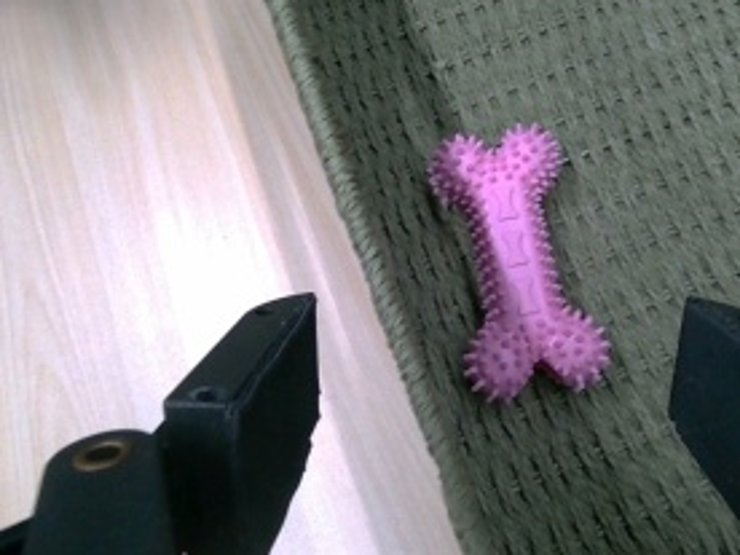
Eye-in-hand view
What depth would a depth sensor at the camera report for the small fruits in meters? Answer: Not in view.
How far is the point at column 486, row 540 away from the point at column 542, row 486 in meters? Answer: 0.110m.
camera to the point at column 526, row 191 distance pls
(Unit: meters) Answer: 0.242m.
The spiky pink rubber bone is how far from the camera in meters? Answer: 0.232m.
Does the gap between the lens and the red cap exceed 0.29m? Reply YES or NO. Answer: Not in view.
